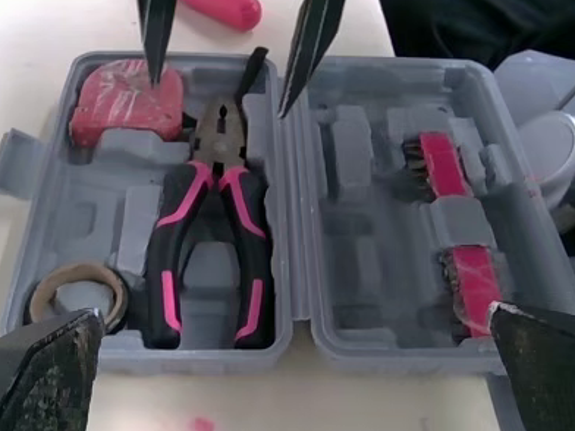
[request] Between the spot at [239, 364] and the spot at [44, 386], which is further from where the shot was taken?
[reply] the spot at [239, 364]
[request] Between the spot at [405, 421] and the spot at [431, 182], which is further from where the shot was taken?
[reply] the spot at [431, 182]
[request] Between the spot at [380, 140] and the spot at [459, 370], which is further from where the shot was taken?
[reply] the spot at [380, 140]
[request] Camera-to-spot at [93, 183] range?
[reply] 282mm
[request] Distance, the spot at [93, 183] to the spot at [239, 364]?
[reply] 122mm
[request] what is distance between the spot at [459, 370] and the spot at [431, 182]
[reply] 95mm
